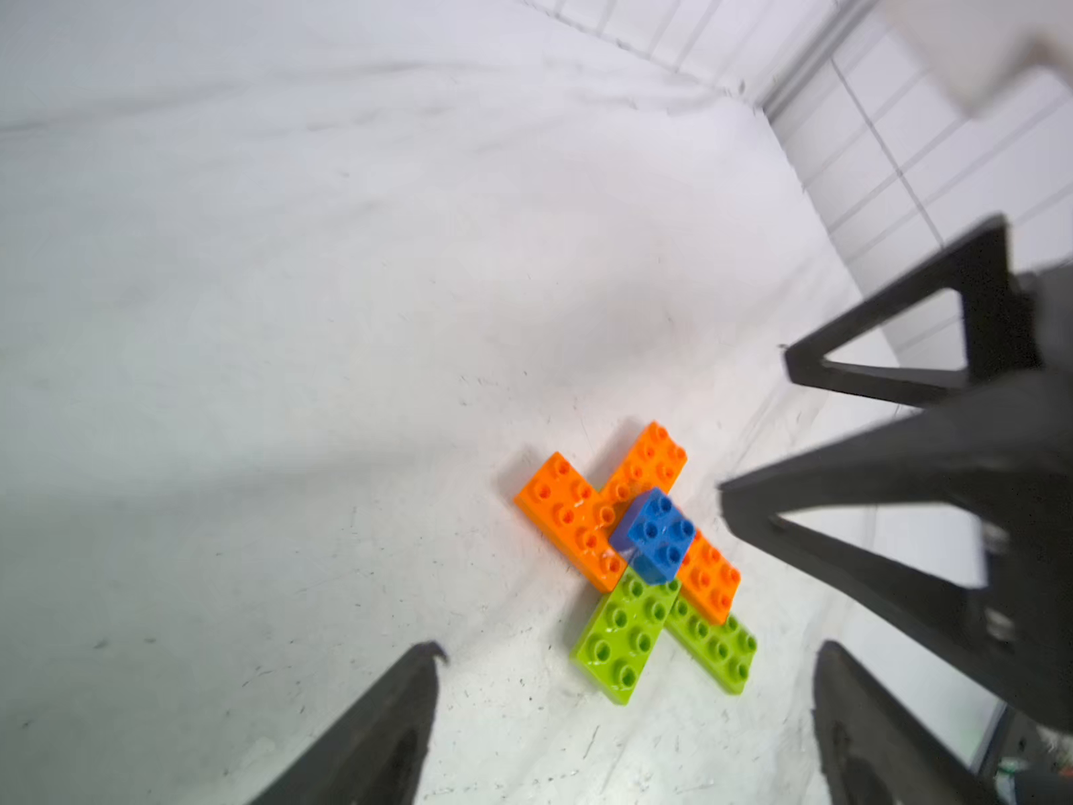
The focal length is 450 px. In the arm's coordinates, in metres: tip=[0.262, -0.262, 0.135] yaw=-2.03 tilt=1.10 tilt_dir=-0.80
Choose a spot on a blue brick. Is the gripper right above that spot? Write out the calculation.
Blue brick: pixel (654, 532)
Going straight down, the gripper lands at: (438, 669)
Offset right in the picture ≈ 0.087 m
Offset up in the picture ≈ 0.056 m
Picture right, in the arm's axes = (cos(yaw), sin(yaw)) = (cos(-2.03), sin(-2.03)) = (-0.443, -0.896)
Picture up, in the arm's axes = (-sin(yaw), cos(yaw)) = (0.896, -0.443)
Move = offset right × picture right + offset up × picture up = 0.087 × (-0.443, -0.896) + 0.056 × (0.896, -0.443) = (0.012, -0.103) m
New position = tip + move = (0.262, -0.262) + (0.012, -0.103) = (0.274, -0.365) m
Distance to move = √(0.012² + (-0.103)²) = 0.104 m
Lined up (within 0.02 m)? 0.104 ≥ 0.02, so no
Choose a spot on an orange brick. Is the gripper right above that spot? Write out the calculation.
Orange brick: pixel (708, 577)
Going straight down, the gripper lands at: (438, 669)
Offset right in the picture ≈ 0.130 m
Offset up in the picture ≈ 0.042 m
Picture right, in the arm's axes = (cos(yaw), sin(yaw)) = (cos(-2.03), sin(-2.03)) = (-0.443, -0.896)
Picture up, in the arm's axes = (-sin(yaw), cos(yaw)) = (0.896, -0.443)
Move = offset right × picture right + offset up × picture up = 0.130 × (-0.443, -0.896) + 0.042 × (0.896, -0.443) = (-0.020, -0.135) m
New position = tip + move = (0.262, -0.262) + (-0.020, -0.135) = (0.242, -0.397) m
Distance to move = √((-0.020)² + (-0.135)²) = 0.136 m
Lined up (within 0.02 m)? 0.136 ≥ 0.02, so no
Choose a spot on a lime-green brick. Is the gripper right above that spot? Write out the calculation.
Lime-green brick: pixel (614, 647)
Going straight down, the gripper lands at: (438, 669)
Offset right in the picture ≈ 0.071 m
Offset up in the picture ≈ 0.010 m
Picture right, in the arm's axes = (cos(yaw), sin(yaw)) = (cos(-2.03), sin(-2.03)) = (-0.443, -0.896)
Picture up, in the arm's axes = (-sin(yaw), cos(yaw)) = (0.896, -0.443)
Move = offset right × picture right + offset up × picture up = 0.071 × (-0.443, -0.896) + 0.010 × (0.896, -0.443) = (-0.022, -0.068) m
New position = tip + move = (0.262, -0.262) + (-0.022, -0.068) = (0.240, -0.330) m
Distance to move = √((-0.022)² + (-0.068)²) = 0.071 m
Lined up (within 0.02 m)? 0.071 ≥ 0.02, so no
